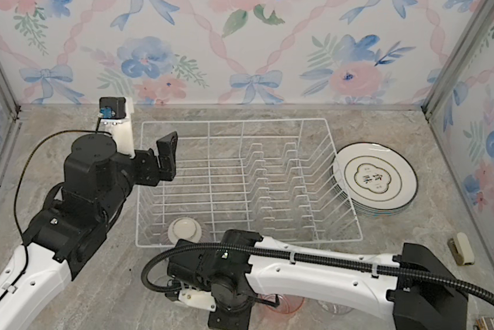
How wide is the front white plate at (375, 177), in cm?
19.4
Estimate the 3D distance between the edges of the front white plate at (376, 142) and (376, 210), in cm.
18.9
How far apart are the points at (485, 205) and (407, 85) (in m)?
0.370
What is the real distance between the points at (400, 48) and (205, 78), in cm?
50.8
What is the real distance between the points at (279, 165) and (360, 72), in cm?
34.6
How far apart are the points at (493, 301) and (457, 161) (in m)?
0.842
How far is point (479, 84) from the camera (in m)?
1.070
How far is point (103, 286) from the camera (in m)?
0.908
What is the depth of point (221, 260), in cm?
58.6
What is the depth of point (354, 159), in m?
1.082
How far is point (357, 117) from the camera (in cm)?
121.0
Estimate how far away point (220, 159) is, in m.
1.118
